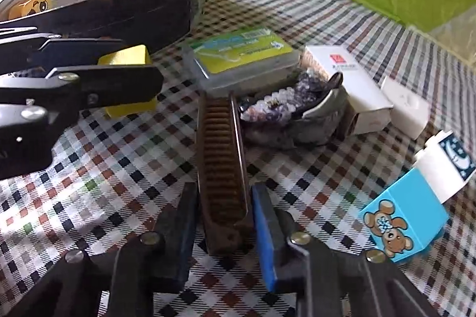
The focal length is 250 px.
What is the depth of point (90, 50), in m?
0.125
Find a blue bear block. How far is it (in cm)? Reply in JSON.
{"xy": [408, 215], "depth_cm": 9.0}
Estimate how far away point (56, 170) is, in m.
0.133
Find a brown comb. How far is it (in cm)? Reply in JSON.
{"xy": [220, 154], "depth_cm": 12.6}
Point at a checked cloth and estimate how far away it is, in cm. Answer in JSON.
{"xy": [113, 172], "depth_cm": 13.5}
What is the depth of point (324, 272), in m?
0.059
